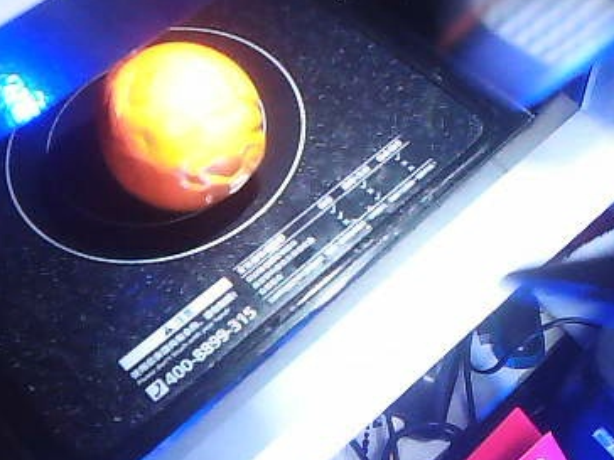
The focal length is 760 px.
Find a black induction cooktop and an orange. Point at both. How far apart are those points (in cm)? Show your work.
Black induction cooktop: at (36, 320), depth: about 35.9 cm
Orange: at (183, 139), depth: about 32.8 cm
Offset across the image: about 11.0 cm
Depth offset = 35.9 - 32.8 = 3.1 cm
Distance = sqrt(offset across the image^2 + depth offset^2) = sqrt(11.0^2 + 3.1^2) = 11.4 cm
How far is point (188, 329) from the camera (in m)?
0.354
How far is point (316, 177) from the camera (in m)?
0.394
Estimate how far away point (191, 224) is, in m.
0.383
